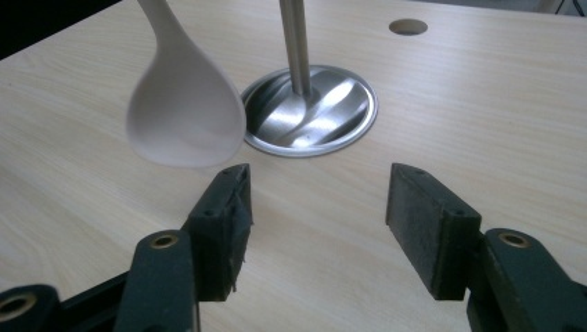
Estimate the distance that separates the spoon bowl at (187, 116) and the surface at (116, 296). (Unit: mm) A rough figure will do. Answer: About 149 mm
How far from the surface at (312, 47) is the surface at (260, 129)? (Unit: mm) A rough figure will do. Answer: About 161 mm
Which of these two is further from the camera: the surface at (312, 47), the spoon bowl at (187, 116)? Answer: The surface at (312, 47)
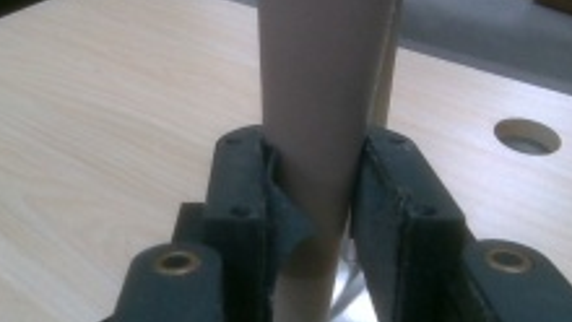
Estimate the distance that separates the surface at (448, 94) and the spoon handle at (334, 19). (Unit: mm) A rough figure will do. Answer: About 451 mm
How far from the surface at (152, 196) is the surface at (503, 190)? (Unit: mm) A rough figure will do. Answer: About 246 mm
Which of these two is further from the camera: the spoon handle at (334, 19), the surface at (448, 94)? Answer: The surface at (448, 94)
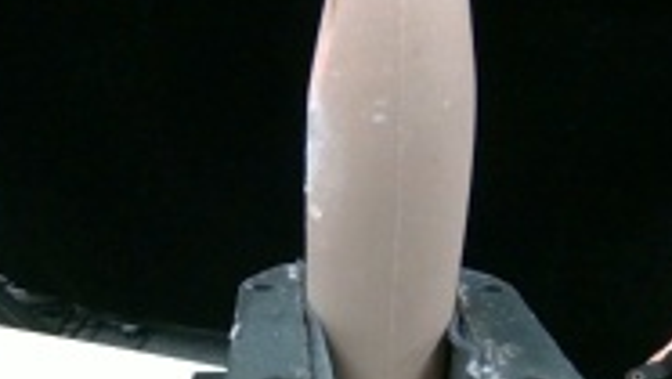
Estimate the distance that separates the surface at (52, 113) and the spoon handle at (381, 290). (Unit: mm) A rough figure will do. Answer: About 1288 mm
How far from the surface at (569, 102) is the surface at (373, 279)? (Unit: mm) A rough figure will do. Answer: About 934 mm
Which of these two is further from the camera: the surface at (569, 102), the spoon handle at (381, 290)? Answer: The surface at (569, 102)
